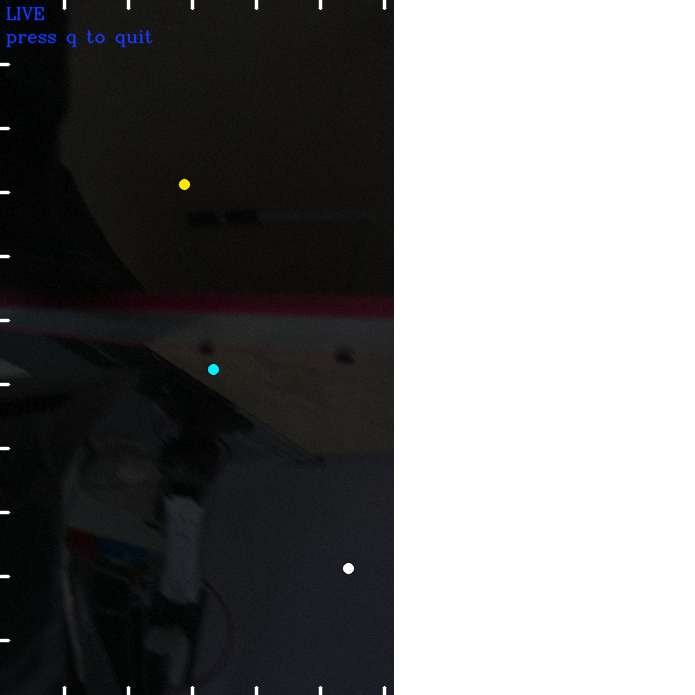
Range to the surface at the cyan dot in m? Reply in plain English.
The distance from the camera to the surface at the cyan dot is 0.511 metres.

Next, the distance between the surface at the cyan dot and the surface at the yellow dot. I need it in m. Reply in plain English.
Going straight from the surface at the cyan dot to the surface at the yellow dot covers 0.284 metres.

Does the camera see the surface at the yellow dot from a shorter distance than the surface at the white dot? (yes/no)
Yes.

